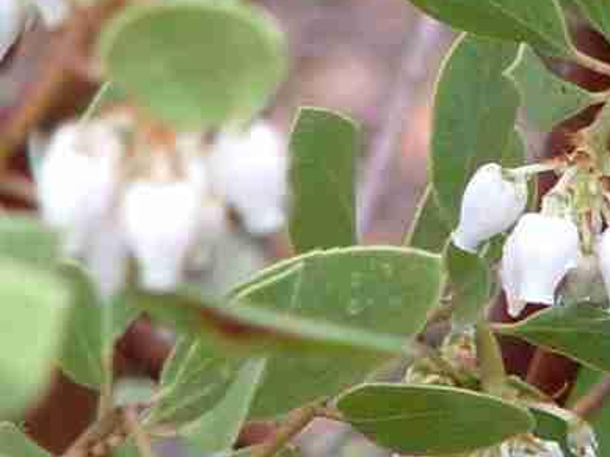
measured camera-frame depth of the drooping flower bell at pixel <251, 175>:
26.8 cm
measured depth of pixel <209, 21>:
25.3 cm
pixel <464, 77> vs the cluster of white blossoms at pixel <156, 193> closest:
The cluster of white blossoms at pixel <156, 193>
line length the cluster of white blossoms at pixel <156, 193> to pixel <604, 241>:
9.8 cm
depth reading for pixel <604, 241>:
35.3 cm
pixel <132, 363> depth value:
49.3 cm
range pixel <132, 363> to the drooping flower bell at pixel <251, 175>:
22.9 cm
